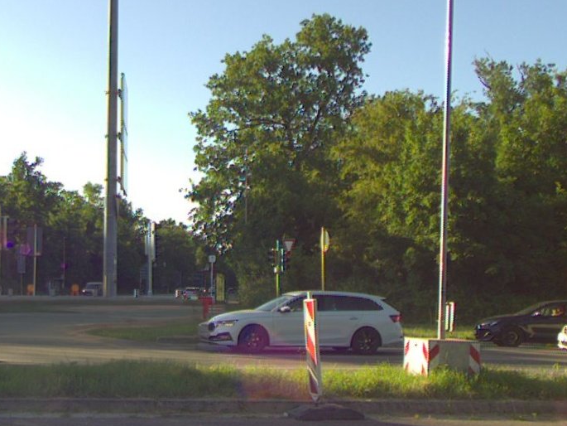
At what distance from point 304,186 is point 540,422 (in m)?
43.5

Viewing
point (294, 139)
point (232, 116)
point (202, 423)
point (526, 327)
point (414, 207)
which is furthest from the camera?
point (294, 139)

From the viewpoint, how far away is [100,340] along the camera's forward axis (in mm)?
9924

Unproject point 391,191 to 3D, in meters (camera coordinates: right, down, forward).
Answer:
(4.66, -0.88, 39.16)

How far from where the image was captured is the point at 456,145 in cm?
3887

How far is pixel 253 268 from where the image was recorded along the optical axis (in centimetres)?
4731

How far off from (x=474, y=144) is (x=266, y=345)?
2061 cm

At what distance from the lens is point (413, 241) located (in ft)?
129

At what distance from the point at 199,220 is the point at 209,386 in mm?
51447

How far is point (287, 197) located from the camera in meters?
50.9

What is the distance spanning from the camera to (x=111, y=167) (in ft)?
74.0

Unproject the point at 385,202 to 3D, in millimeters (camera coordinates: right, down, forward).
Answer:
(4384, -408, 38937)

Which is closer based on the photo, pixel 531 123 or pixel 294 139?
pixel 531 123

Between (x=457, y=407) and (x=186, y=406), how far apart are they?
3.17m

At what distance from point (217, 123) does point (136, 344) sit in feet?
169

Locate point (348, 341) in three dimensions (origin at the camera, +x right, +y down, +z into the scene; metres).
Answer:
(1.44, 2.89, 19.66)

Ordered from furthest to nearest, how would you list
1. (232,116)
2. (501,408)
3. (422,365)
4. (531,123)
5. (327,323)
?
1. (232,116)
2. (531,123)
3. (327,323)
4. (422,365)
5. (501,408)

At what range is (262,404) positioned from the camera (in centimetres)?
942

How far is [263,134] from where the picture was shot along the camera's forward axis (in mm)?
57888

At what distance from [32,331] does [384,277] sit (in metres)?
33.0

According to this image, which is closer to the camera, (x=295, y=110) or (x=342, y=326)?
(x=342, y=326)

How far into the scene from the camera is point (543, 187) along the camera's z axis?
47.2m

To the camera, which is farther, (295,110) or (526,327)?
(295,110)
